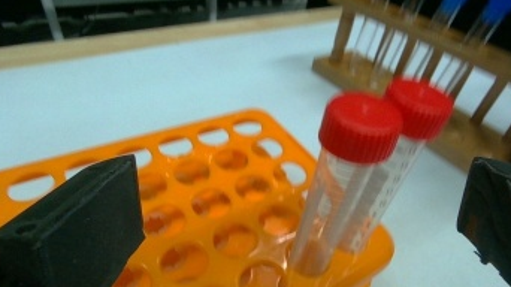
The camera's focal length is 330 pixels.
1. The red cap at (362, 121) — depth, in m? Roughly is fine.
The red cap at (362, 121) lies at roughly 0.08 meters from the camera.
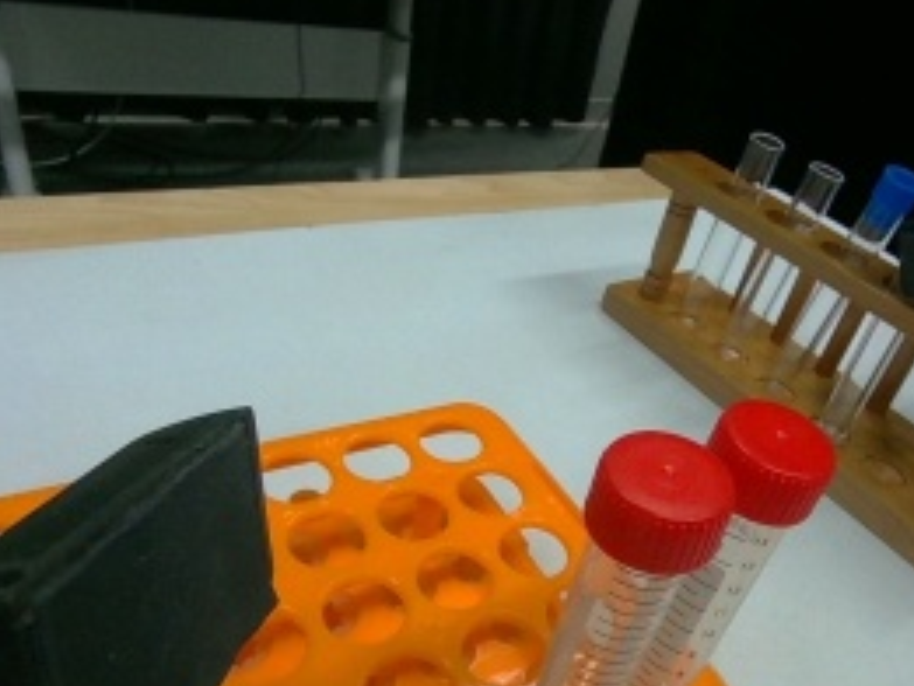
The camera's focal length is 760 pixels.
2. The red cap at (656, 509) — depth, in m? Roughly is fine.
The red cap at (656, 509) lies at roughly 0.11 meters from the camera.
